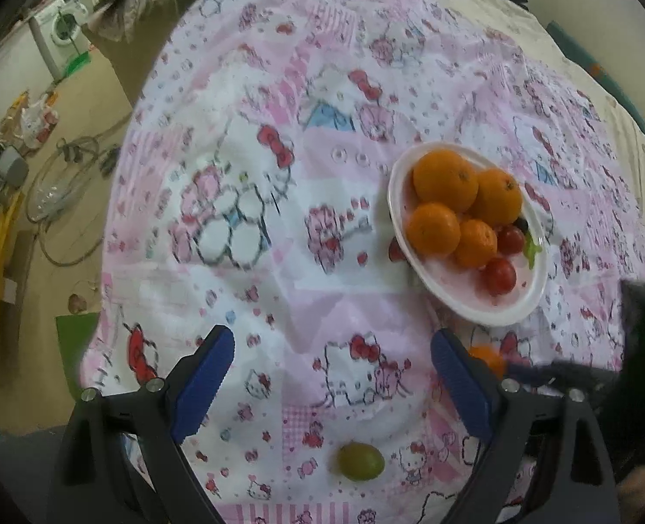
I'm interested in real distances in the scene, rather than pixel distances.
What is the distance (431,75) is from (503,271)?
290mm

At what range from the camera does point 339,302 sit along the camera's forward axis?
19.5 cm

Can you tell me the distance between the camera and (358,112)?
249 millimetres

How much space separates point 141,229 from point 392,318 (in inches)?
8.93

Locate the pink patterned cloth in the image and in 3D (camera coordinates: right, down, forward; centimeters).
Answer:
(252, 248), at (-4.8, -0.9, 17.8)

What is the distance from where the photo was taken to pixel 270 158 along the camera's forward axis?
0.671 ft

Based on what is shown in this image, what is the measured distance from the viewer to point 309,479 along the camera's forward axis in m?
0.14

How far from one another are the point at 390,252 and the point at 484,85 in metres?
0.36

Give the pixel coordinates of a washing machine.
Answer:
[60, 28]

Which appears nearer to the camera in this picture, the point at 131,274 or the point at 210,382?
the point at 210,382

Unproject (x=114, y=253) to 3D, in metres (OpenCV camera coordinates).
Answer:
(-0.208, -0.007, 0.206)

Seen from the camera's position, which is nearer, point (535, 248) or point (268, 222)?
point (268, 222)

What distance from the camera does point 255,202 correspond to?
0.19 metres

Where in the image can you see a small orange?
[487,358]

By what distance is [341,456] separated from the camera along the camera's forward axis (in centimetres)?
14.8

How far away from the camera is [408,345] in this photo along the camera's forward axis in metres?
0.19

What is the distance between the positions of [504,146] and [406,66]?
0.18 m

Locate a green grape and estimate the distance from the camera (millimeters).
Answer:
[360,461], 139 millimeters

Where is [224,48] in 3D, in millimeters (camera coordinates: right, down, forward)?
(-128, -271, 241)

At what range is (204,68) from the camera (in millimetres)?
238

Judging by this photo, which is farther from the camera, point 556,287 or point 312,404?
point 556,287

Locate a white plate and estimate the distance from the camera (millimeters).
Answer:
(481, 300), 206 millimeters
